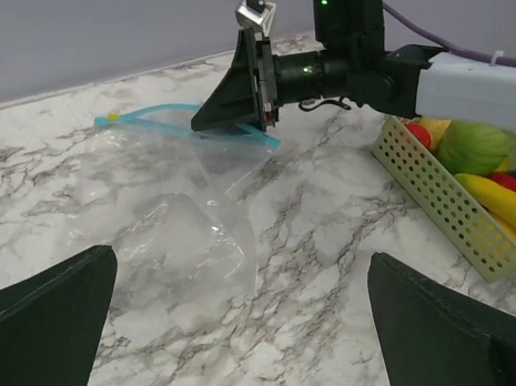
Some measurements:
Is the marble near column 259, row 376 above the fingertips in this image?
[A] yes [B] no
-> B
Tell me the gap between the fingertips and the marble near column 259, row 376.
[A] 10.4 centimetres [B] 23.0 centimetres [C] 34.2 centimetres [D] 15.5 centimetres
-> C
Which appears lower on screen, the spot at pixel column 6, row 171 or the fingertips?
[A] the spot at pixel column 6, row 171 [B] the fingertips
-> B
